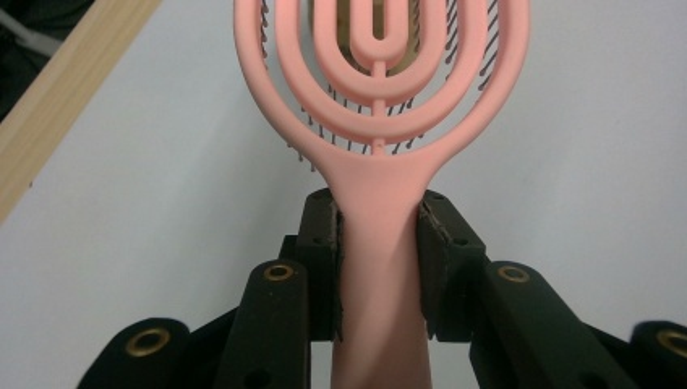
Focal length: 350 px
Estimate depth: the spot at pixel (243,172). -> 25.0 centimetres
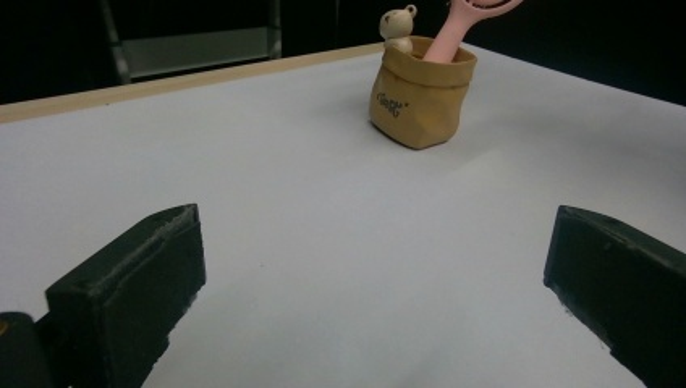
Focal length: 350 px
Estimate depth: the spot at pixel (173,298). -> 7.4 centimetres
